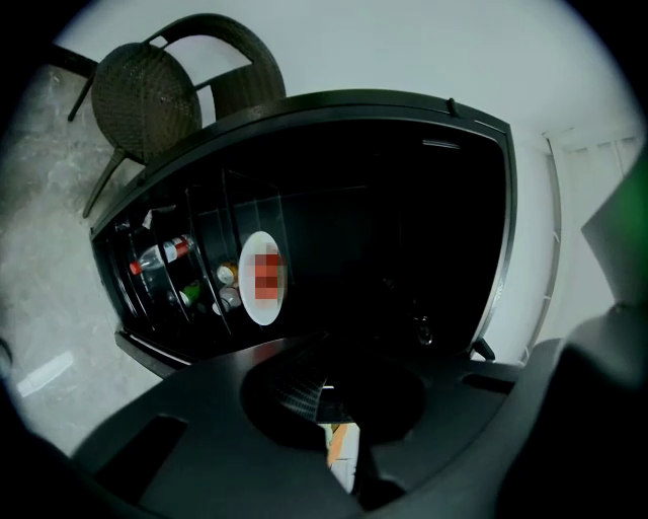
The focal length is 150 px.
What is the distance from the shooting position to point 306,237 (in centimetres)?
43.4

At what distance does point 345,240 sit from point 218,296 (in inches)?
13.37

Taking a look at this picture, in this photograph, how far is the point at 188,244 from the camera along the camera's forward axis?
405mm

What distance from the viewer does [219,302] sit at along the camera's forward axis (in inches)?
8.76

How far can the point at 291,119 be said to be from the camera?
104 millimetres

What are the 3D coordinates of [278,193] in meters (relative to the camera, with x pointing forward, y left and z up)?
(0.386, 0.125, 0.178)

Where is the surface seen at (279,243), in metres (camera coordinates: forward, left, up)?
(0.432, 0.131, 0.043)

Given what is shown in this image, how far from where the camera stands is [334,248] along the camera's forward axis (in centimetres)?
44.1

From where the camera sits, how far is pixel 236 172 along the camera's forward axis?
18.1 cm

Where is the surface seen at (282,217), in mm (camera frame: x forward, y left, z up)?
(416, 119, 117)

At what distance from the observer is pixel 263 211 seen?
1.341 feet

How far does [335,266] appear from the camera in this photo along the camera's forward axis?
0.456 metres

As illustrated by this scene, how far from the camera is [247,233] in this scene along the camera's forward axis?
0.434 m
